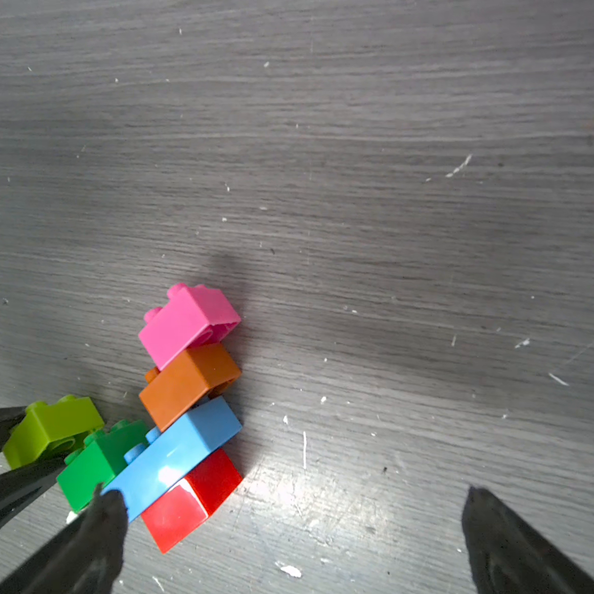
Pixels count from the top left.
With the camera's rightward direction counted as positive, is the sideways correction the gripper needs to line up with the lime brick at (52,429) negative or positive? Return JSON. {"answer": "negative"}
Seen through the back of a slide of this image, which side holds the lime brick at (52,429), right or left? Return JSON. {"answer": "right"}
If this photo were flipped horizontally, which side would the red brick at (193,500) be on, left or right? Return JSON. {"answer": "right"}
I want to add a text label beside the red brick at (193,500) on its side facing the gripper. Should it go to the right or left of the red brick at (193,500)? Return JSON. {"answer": "right"}
